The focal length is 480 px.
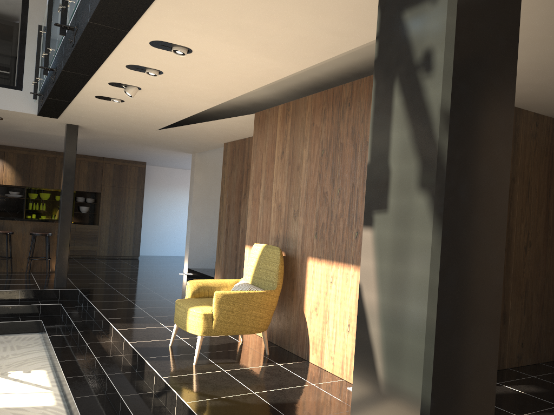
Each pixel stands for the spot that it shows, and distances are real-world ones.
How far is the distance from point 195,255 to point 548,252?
720 cm

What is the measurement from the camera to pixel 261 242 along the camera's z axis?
569 cm

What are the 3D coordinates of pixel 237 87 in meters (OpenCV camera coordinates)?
(-0.40, -1.29, 4.89)

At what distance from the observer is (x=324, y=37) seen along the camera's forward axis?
3.40 metres

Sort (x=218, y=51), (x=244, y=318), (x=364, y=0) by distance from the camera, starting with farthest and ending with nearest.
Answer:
(x=244, y=318) → (x=218, y=51) → (x=364, y=0)

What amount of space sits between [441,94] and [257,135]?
5.29 meters

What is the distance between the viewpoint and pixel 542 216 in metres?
5.19

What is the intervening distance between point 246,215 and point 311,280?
3.24 m

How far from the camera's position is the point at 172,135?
8.30 meters

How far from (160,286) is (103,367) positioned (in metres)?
4.13

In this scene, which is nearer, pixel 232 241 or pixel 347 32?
pixel 347 32

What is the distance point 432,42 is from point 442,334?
460mm

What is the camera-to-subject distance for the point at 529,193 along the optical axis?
5059mm

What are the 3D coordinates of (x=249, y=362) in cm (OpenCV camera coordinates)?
(-26, 141, 455)

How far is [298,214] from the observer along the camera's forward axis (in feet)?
16.5

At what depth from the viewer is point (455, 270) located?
0.75 meters

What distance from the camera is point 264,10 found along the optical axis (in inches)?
119

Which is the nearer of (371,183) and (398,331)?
(398,331)

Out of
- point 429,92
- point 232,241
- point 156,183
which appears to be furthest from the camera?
point 156,183

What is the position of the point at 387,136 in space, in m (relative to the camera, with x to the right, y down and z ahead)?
(0.19, -0.13, 0.84)

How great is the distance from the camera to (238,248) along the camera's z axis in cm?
800

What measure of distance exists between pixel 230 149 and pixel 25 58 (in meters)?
3.44

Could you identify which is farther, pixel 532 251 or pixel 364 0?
pixel 532 251
